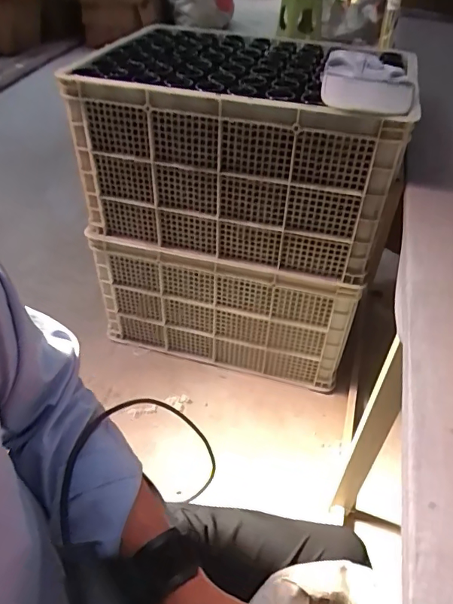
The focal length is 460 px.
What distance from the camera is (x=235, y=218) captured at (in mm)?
1117

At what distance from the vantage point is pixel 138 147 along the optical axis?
1084 mm

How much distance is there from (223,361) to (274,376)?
0.174 m

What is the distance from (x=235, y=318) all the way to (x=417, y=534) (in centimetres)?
92.3

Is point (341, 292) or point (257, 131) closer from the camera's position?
point (257, 131)

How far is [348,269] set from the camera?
114.3cm

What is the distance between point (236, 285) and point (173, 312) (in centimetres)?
25.6

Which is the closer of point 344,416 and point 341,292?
point 341,292

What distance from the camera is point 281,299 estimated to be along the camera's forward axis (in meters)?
1.224

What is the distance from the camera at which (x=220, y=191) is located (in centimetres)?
109.6

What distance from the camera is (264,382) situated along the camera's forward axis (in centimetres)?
136.5

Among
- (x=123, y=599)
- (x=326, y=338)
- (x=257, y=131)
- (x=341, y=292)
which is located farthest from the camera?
(x=326, y=338)

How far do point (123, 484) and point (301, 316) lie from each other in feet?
3.070

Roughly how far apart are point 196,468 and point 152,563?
3.345 feet

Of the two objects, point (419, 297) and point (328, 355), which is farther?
point (328, 355)

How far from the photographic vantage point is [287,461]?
1.300 meters

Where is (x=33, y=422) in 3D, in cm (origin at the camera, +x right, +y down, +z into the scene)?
(-15.3, 9.6, 36.3)

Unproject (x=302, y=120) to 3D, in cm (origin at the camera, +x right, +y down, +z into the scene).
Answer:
(15.4, -36.7, 92.7)

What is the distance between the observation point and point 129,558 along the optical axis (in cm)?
33.3

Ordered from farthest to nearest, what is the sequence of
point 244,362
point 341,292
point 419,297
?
point 244,362 → point 341,292 → point 419,297

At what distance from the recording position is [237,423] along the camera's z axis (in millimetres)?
1343

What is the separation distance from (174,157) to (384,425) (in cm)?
76.7

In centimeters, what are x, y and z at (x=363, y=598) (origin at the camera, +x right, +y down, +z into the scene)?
(15.5, 33.7, 52.3)
